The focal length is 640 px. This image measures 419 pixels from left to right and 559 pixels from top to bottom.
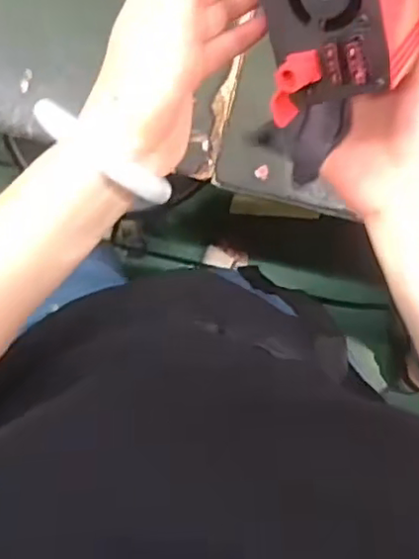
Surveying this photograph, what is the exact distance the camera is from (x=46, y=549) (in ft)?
0.657

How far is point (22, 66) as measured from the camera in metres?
0.581

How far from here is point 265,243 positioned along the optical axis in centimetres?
135.2

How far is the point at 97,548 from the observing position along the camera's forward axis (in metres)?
0.201

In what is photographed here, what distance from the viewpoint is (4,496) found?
216mm

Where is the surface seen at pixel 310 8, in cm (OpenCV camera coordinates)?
(5.0, -13.2, 29.1)

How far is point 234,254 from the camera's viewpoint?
1.320m

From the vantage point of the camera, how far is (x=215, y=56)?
331 mm

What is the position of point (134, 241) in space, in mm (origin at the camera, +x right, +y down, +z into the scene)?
(-147, -83, 1269)

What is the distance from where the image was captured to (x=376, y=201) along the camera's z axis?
36.4 cm

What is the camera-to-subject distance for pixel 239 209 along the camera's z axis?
132.8 cm
